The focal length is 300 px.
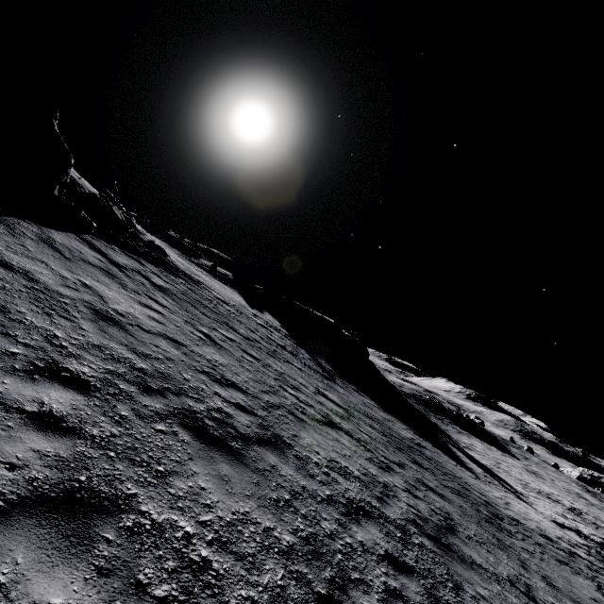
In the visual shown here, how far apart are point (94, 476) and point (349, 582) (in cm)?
365

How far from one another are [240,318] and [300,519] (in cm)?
1467

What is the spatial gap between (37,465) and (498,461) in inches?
1628

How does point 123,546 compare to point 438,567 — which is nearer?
point 123,546

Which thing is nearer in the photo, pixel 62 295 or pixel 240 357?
pixel 62 295

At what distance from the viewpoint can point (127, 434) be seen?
422 centimetres

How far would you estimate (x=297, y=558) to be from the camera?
4035mm

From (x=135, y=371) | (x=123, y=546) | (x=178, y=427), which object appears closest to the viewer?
(x=123, y=546)

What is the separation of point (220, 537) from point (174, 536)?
0.60m

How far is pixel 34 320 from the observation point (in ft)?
17.6

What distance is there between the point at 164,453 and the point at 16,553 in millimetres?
1985

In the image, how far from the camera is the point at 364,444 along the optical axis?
10.5 metres

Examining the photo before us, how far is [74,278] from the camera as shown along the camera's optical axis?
8289 millimetres

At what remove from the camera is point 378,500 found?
7.15m

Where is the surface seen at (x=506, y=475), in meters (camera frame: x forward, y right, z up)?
(26.42, 17.88, -15.15)

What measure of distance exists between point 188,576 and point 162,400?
3.03m

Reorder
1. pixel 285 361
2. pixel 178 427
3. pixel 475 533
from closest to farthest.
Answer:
1. pixel 178 427
2. pixel 475 533
3. pixel 285 361

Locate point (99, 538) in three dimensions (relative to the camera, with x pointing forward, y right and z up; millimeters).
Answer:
(2811, -1884, -2200)

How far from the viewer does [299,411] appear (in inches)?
378

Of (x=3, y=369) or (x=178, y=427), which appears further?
(x=178, y=427)

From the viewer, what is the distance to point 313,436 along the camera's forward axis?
835cm

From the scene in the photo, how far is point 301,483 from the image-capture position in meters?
5.78

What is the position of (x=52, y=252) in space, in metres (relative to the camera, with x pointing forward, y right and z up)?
(8.91, -7.37, 1.46)
